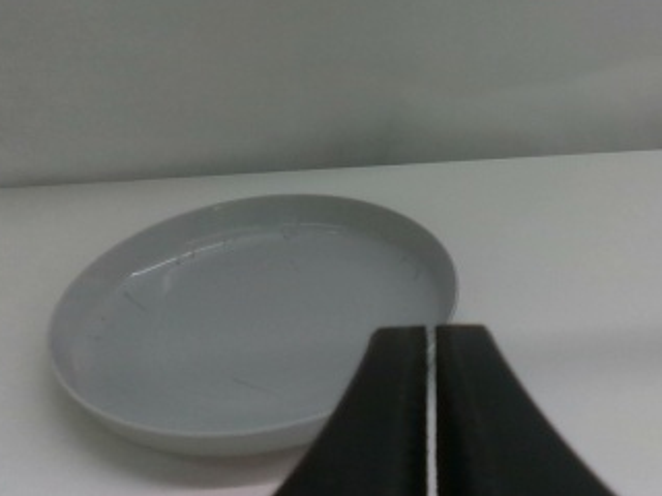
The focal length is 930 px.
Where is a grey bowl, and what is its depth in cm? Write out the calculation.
Location: (214, 323)
Edges: (51, 359), (455, 291)
Span in pixels = sqrt((455 - 51)^2 + (359 - 291)^2) = 410 px
Real span ≈ 18.2 cm
Distance = focal length * real span / span in pixels = 930 * 18.2 / 410 = 41.3 cm
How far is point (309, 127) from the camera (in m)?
0.605
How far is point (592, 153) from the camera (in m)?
0.636
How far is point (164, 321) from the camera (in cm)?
44.4
